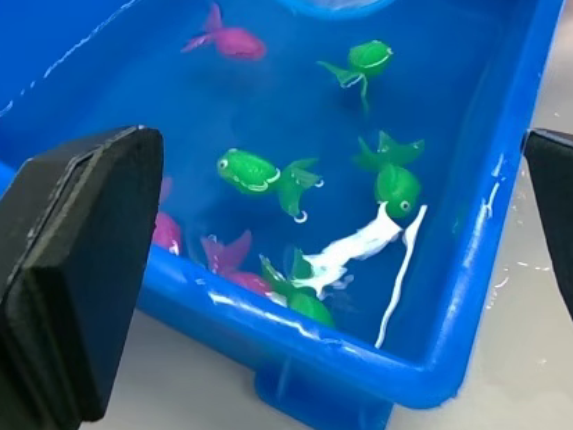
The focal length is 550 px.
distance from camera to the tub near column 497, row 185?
about 158 mm
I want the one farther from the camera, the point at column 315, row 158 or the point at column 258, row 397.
the point at column 315, row 158
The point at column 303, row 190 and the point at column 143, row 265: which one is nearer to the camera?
the point at column 143, row 265
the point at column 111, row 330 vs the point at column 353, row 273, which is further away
the point at column 353, row 273
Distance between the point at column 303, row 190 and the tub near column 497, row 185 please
about 83 mm
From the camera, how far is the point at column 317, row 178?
about 221 mm
